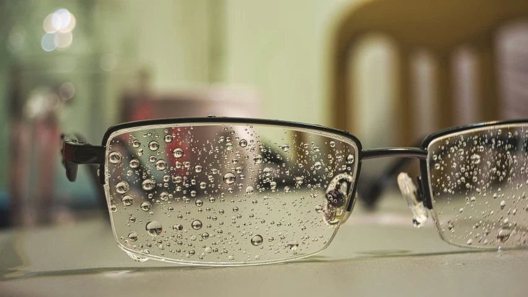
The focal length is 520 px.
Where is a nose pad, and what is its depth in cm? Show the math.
Position in the image: (413, 199)
Opposite edges: (401, 172), (423, 224)
Size in pixels = √((423 − 401)² + (224 − 172)²) = 56 px
Actual size ≈ 1.3 cm
Distance from the camera = focal length × actual size / size in pixels = 520 × 1.3 / 56 = 12.1 cm
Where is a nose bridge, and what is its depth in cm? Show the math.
Position in the image: (394, 153)
Opposite edges: (361, 154), (426, 152)
Size in pixels = √((426 − 361)² + (154 − 152)²) = 65 px
Actual size ≈ 1.5 cm
Distance from the camera = focal length × actual size / size in pixels = 520 × 1.5 / 65 = 12.0 cm
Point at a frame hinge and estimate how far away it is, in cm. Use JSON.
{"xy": [82, 152], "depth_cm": 10.4}
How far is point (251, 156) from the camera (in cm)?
10.6
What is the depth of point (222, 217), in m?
0.104
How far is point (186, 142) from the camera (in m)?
0.105
